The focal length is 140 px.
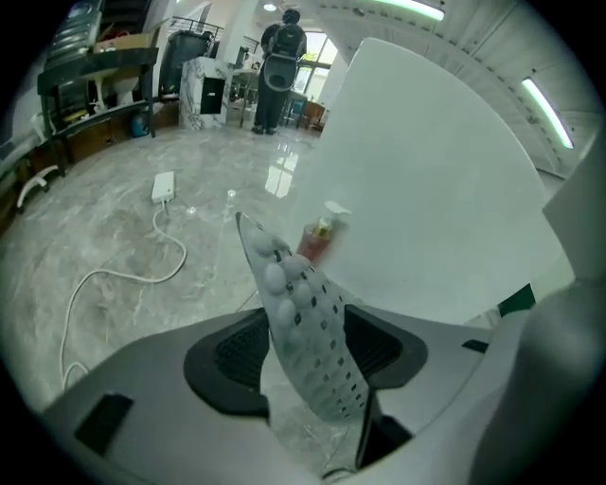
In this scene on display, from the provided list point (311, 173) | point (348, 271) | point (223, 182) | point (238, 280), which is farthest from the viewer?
point (223, 182)

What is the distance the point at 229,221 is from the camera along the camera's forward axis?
18.89 inches

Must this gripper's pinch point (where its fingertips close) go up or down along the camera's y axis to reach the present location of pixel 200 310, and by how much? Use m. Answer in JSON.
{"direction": "down", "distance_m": 0.115}

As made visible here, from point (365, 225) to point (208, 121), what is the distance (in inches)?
78.47

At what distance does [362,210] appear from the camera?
0.989ft

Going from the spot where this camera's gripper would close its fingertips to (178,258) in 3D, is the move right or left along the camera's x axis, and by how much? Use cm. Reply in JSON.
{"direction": "left", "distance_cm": 36.5}

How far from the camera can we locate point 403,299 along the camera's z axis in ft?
1.290

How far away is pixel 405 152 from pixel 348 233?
0.707ft

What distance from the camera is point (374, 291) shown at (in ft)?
1.396

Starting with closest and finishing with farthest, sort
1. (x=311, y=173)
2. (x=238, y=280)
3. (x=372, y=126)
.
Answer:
1. (x=372, y=126)
2. (x=311, y=173)
3. (x=238, y=280)

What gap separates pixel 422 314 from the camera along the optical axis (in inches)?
15.49

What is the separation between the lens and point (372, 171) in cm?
24.6

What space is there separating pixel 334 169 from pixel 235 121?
8.158 feet

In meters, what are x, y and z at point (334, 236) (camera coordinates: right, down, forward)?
(0.078, -0.007, 0.364)

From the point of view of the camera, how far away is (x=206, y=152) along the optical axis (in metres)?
0.798

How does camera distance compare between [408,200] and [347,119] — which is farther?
[408,200]

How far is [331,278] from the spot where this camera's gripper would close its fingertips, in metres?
0.377

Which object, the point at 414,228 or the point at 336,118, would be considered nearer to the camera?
the point at 336,118

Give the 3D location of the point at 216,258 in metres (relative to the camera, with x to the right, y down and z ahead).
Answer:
(-0.254, 0.056, 0.376)

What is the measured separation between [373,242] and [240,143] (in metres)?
1.365

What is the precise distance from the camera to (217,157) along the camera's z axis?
77.9 centimetres

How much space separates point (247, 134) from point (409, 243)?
71.17 inches

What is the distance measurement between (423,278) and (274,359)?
1.417ft

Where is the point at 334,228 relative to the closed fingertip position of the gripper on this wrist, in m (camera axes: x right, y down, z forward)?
(0.064, -0.078, 0.225)

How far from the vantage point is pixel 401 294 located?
1.264 ft

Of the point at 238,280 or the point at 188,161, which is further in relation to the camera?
the point at 188,161

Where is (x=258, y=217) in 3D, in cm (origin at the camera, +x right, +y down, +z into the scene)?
(-18.0, -8.4, 53.9)
